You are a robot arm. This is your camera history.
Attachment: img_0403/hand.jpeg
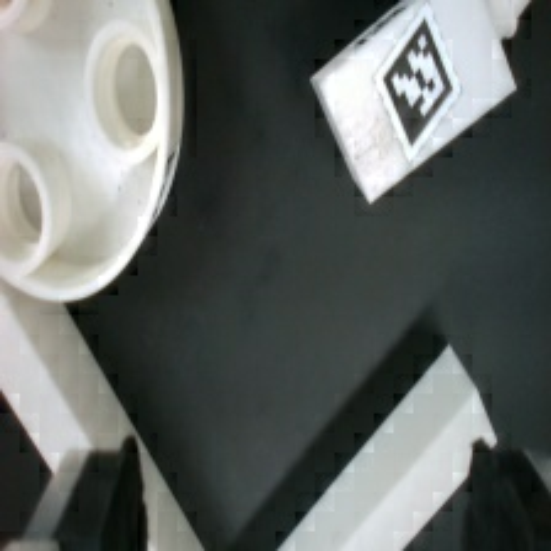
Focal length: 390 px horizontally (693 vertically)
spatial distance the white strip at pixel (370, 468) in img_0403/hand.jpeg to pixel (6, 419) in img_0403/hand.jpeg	19.8 cm
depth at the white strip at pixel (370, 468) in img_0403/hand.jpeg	20.7 cm
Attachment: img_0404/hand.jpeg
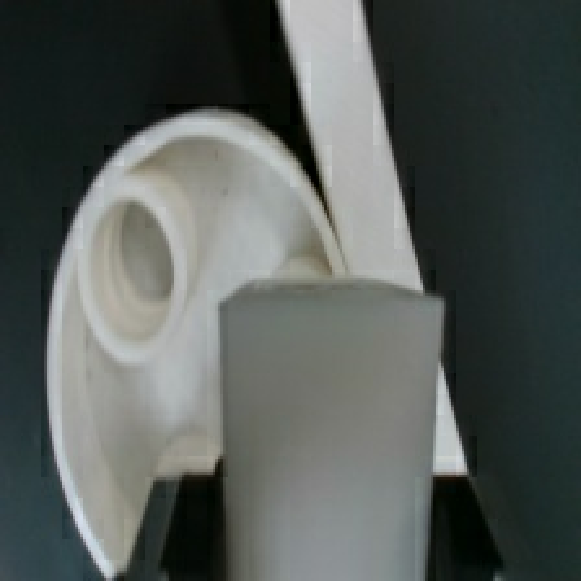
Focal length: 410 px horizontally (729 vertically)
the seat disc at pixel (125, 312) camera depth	14.5 cm
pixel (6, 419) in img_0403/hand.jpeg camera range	21.2 cm
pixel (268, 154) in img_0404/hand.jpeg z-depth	12.3 cm
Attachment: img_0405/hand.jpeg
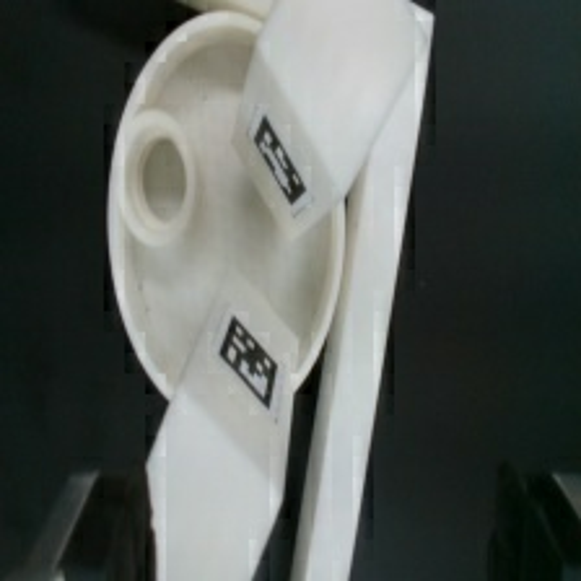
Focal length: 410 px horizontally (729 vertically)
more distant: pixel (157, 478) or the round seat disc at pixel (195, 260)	the round seat disc at pixel (195, 260)
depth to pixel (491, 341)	22.4 cm
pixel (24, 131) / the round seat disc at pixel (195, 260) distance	8.5 cm
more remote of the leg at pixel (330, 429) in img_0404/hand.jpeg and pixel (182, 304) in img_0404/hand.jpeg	pixel (182, 304) in img_0404/hand.jpeg
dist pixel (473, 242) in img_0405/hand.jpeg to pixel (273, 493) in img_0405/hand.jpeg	15.1 cm
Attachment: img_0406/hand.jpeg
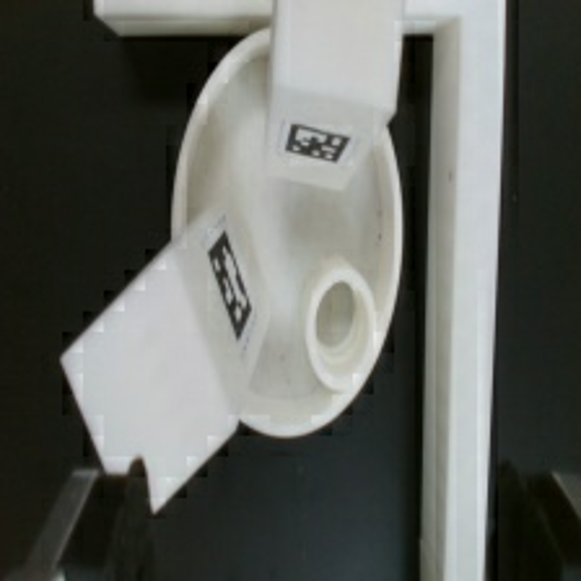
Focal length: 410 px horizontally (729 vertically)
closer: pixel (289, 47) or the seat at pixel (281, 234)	pixel (289, 47)
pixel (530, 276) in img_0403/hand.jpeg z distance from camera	20.8 cm
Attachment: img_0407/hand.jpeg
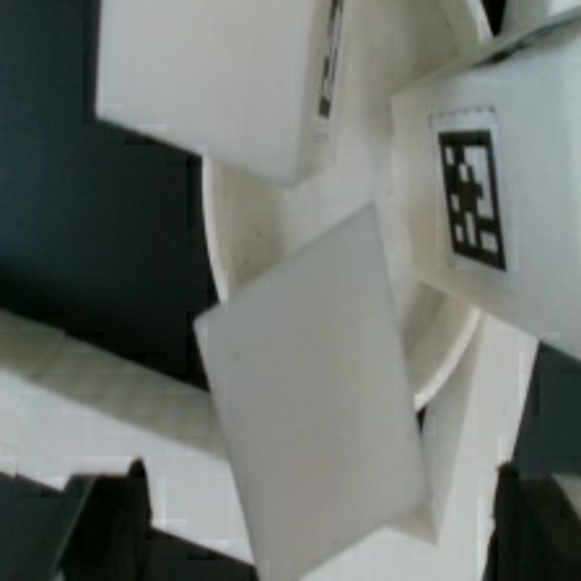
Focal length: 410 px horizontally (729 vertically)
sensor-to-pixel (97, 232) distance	16.5 cm
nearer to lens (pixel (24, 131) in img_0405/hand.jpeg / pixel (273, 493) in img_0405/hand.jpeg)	pixel (273, 493) in img_0405/hand.jpeg
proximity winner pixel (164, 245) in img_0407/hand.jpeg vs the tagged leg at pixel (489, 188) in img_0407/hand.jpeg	the tagged leg at pixel (489, 188) in img_0407/hand.jpeg
